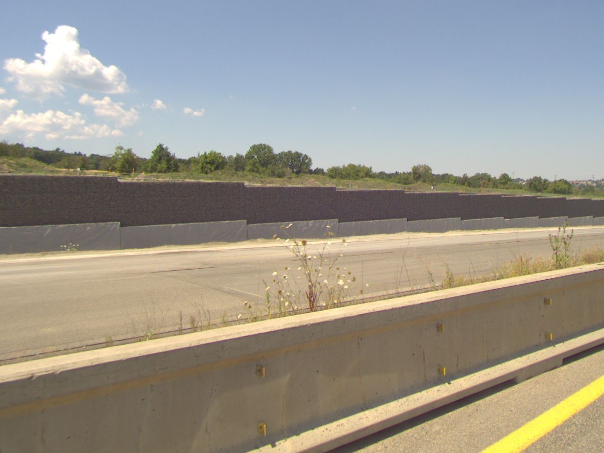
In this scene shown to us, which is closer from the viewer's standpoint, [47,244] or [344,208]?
[47,244]

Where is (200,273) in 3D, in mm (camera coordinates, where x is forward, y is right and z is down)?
(21364, -4240, 1862)

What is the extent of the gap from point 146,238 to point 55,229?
5771 mm

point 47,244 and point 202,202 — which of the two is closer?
point 47,244

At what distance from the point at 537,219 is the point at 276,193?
46252 mm

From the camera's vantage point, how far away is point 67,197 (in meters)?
32.7

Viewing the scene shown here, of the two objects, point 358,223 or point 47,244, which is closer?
point 47,244

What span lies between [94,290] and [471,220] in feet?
168

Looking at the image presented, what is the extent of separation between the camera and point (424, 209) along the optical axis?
5490 centimetres

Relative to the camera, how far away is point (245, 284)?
18.3 meters

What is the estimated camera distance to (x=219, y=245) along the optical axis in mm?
35224

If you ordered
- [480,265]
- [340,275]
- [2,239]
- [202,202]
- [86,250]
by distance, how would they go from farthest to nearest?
[202,202] > [86,250] > [2,239] > [480,265] > [340,275]

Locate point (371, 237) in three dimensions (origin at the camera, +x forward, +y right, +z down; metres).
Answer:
(43.94, 6.24, 0.91)

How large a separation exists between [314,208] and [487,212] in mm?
28746

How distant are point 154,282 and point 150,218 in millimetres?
18261

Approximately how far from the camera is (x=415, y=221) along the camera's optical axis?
176 ft

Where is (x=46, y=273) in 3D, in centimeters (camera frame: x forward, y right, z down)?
(2147, -1060, 184)

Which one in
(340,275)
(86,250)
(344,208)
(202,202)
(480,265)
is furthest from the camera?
(344,208)

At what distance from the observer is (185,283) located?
18380mm

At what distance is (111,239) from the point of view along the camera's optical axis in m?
34.2

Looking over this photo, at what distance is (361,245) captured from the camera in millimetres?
35611

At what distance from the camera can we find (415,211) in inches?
2121

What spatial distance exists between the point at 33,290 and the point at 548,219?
236ft
